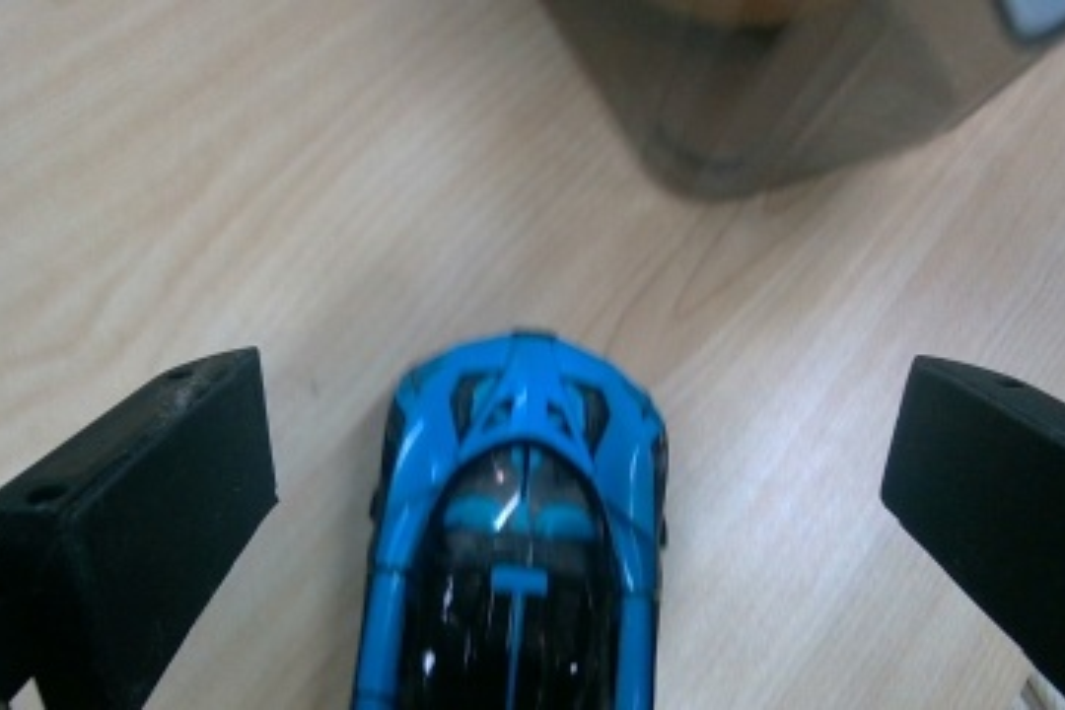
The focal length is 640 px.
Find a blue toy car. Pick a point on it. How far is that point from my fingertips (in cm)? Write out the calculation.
Where the fingertips would meet: at (572, 398), depth ~ 11.4 cm
Blue toy car: at (516, 507), depth ~ 14.0 cm
Forward = object depth - fingertip depth = 14.0 - 11.4 = 2.6 cm
Right of the fingertips ~ -1.0 cm
Down from the fingertips ~ 2.5 cm
Total distance = sqrt(forward**2 + right**2 + down**2) = sqrt(2.6**2 + (-1.0)**2 + 2.5**2) = 3.7 cm
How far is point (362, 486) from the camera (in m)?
0.167
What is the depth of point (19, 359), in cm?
17.2
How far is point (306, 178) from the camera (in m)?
0.197
